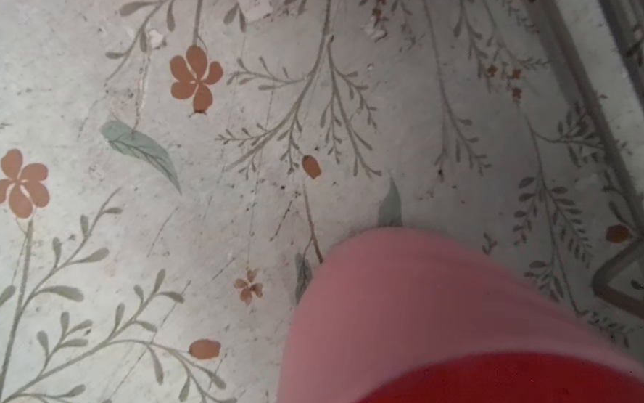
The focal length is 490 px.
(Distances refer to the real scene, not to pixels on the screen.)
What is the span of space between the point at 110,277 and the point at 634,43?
21.1 cm

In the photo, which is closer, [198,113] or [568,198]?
[198,113]

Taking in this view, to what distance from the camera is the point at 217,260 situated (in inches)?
6.59

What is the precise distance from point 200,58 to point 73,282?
0.265ft

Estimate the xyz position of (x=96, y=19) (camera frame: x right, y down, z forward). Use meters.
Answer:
(-0.071, -0.053, 0.145)

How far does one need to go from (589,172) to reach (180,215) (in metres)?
0.159

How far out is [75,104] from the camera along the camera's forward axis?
0.481 feet

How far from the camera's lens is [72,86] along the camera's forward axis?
0.146 m

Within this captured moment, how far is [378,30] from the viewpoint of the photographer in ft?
0.560

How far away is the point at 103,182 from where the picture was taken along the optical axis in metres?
0.153

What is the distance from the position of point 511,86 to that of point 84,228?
6.26 inches

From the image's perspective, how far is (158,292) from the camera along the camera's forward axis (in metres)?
0.163

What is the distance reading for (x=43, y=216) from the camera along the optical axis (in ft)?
0.490

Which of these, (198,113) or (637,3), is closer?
(198,113)

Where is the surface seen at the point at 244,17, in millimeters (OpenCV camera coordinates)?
(-27, -57, 157)

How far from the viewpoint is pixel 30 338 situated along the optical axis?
15.4cm

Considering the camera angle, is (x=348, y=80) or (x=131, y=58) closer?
(x=131, y=58)
